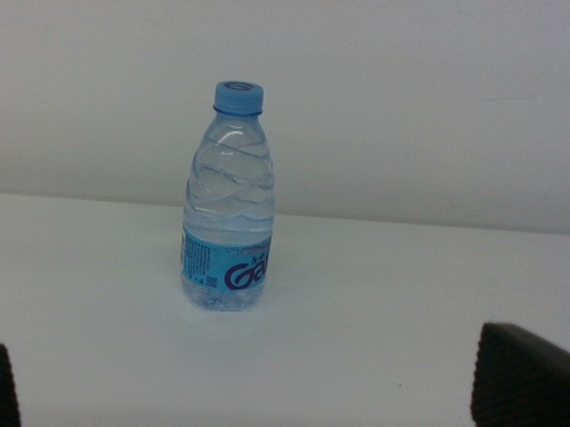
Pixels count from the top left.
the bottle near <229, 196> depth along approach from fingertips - 0.270 meters
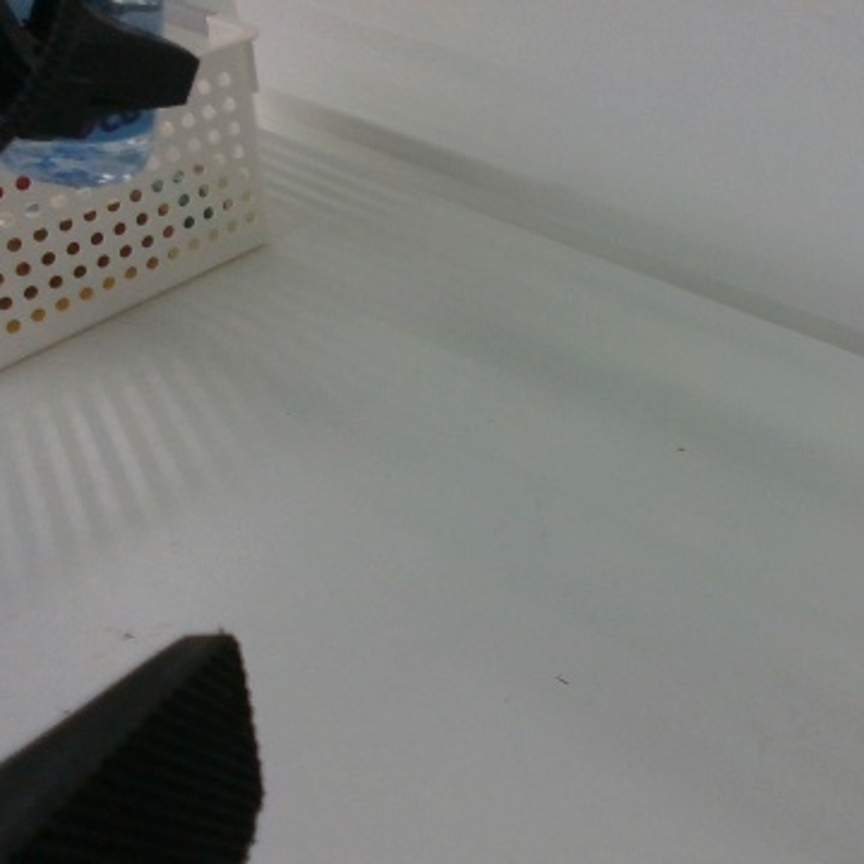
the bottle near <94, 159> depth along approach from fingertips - 0.331 meters
